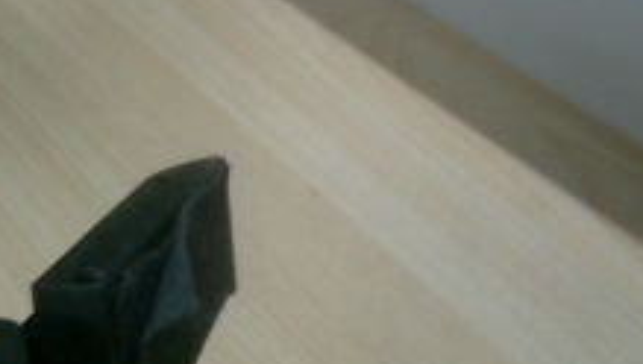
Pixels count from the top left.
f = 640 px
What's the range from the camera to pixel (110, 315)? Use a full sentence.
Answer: Seen from the camera, pixel (110, 315) lies at a depth of 6.8 cm.
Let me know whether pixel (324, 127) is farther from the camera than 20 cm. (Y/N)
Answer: Y.
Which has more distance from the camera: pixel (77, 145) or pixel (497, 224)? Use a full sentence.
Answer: Of the pair pixel (497, 224) and pixel (77, 145), the one farther out is pixel (77, 145).
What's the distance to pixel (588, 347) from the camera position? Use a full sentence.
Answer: Looking through the camera, pixel (588, 347) is about 18.2 cm away.
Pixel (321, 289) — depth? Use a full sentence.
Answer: Measured from the camera, pixel (321, 289) is 20.9 cm away.
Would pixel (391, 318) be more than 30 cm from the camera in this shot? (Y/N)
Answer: N.
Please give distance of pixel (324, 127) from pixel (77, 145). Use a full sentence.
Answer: The real-world distance between pixel (324, 127) and pixel (77, 145) is approximately 9.6 cm.
